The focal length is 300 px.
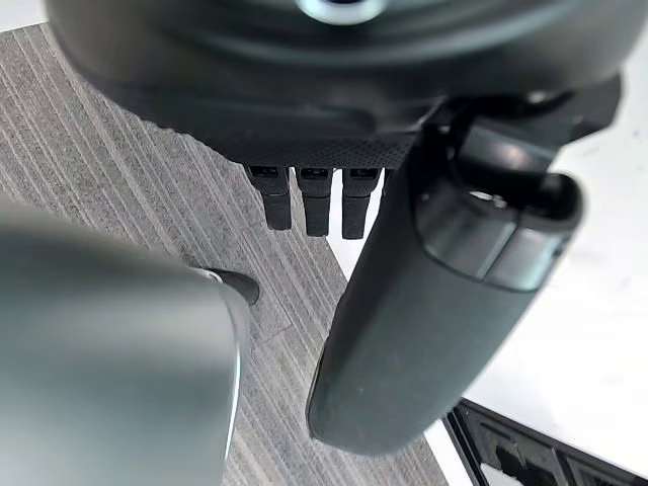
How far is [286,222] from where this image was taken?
0.551 ft

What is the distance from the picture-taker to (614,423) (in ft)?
0.94

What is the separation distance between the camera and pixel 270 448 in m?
0.60

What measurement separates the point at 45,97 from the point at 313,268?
550 mm

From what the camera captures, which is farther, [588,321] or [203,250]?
[203,250]

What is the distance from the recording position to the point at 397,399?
0.210ft

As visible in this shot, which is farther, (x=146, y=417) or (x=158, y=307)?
(x=158, y=307)

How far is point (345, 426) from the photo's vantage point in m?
0.07

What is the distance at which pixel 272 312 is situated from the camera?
618 mm

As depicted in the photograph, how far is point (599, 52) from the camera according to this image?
0.136 feet

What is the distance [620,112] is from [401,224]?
0.733 ft

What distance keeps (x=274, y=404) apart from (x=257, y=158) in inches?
24.71

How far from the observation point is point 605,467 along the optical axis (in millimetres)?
318

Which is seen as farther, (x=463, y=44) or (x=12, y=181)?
(x=12, y=181)

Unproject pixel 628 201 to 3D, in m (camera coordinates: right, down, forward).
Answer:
(0.192, -0.036, 0.200)

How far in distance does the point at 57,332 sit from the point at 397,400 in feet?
0.40

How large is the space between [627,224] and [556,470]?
0.36m

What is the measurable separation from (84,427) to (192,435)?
4.7 centimetres

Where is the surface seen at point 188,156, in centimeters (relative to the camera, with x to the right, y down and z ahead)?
(-28.8, -19.1, 57.5)

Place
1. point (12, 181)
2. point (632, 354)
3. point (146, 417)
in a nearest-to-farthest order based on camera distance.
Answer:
point (146, 417) → point (632, 354) → point (12, 181)

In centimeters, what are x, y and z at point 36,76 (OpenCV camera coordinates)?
(-50.6, -30.0, 48.7)

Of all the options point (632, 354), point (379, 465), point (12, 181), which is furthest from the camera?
point (379, 465)

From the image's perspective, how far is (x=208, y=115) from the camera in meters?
0.05
